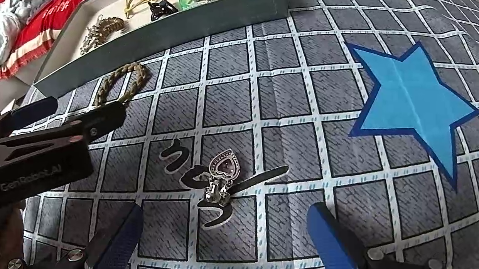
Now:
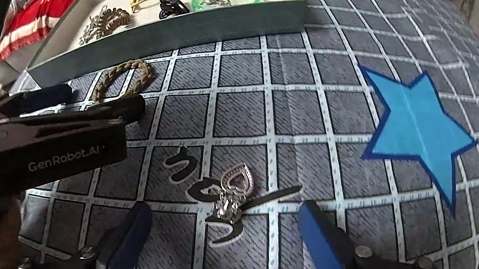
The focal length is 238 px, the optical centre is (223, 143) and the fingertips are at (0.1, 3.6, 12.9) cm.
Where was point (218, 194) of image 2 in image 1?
[208, 180]
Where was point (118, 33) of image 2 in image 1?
[113, 40]
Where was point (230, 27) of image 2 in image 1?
[216, 21]
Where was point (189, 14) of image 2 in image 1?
[177, 13]
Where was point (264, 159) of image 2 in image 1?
[251, 144]
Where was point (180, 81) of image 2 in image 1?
[172, 79]
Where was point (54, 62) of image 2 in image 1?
[58, 73]
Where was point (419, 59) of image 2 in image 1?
[411, 31]
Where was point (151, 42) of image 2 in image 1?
[144, 44]
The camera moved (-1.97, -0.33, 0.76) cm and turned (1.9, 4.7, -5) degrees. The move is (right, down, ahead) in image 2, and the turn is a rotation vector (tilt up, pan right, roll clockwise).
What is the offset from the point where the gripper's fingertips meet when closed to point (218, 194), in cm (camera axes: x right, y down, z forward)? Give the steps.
Same point in image 1: (208, 180)
Lens distortion: small
Corrected for the turn = (208, 180) rotated by (-1.9, -4.7, 5) degrees = (185, 186)
Disparity in x = 185 - 218 = -33 px
Pixels from centre = 185 - 223 = -38 px
Depth = (focal length * move right - pixels from centre * move ahead) / disparity = (238 * (-1.97) - (-38) * 0.76) / (-33) = (-468.86 - (-28.88)) / (-33) = -439.98 / (-33) = 13.3 cm
Right of the camera = (x - centre x) * depth / focal length = (218 - 223) * 13.3 / 238 = -0.3 cm
Down from the camera = (y - centre y) * depth / focal length = (194 - 143) * 13.3 / 238 = 2.9 cm
From the fingertips = (right, down, depth) - fingertips = (-0.3, 2.9, 13.3) - (0.1, 3.6, 12.9) = (-0.4, -0.7, 0.4) cm
Between the fingers? maybe
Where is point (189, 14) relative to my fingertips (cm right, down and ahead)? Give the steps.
Same point in image 1: (177, 13)
Lens distortion: too large to triangulate
Estimated depth ≈ 17.1 cm
Right of the camera ≈ -2.7 cm
Down from the camera ≈ -10.5 cm
From the fingertips = (right, down, depth) - fingertips = (-2.7, -10.5, 17.1) - (0.1, 3.6, 12.9) = (-2.8, -14.1, 4.2) cm
Between the fingers? no
